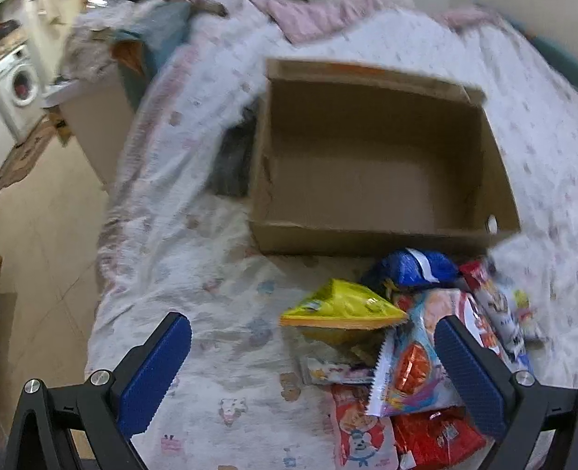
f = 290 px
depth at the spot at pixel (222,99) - 47.8 centimetres
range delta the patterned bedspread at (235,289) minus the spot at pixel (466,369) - 21.5 centimetres
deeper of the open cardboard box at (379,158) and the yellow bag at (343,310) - The open cardboard box
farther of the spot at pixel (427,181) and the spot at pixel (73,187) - The spot at pixel (73,187)
